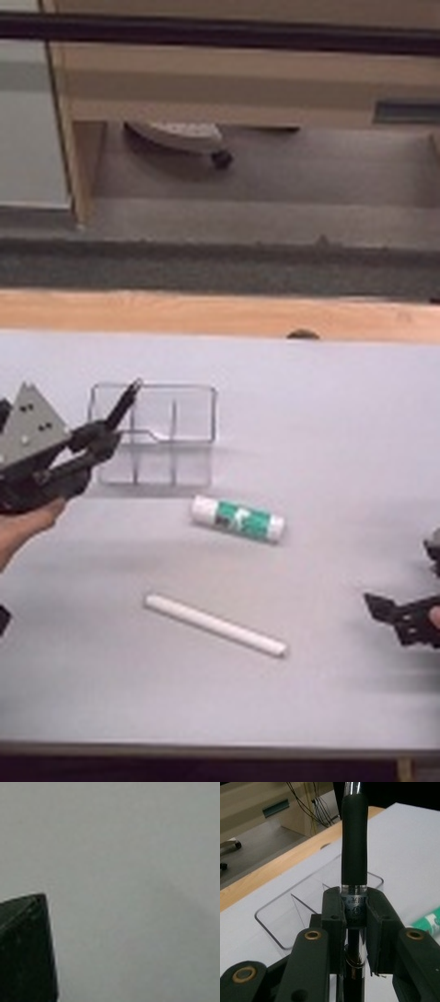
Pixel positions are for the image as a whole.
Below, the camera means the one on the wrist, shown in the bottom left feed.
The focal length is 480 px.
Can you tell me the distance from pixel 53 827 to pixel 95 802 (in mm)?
15

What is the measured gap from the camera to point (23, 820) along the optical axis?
0.530 ft

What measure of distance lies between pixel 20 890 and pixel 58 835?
2.0 centimetres

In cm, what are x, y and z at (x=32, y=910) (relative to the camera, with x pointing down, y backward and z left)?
(0.3, -8.8, 1.3)

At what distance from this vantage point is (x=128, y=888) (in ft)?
0.45

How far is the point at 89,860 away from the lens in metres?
0.15

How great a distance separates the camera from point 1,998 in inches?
3.14

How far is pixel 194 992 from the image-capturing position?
11.9 cm

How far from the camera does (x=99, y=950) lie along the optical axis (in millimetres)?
132

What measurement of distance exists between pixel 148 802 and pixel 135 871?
2.4 cm

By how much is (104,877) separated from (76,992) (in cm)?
3.3

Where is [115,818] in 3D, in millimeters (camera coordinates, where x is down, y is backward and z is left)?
(-23, -151, -2)

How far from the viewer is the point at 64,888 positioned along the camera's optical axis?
0.14 metres

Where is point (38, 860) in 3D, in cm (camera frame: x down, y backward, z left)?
(-1.0, -15.2, 2.0)

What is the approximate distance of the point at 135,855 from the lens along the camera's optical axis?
0.468 feet

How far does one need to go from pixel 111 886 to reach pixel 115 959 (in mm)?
22

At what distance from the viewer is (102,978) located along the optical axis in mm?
129
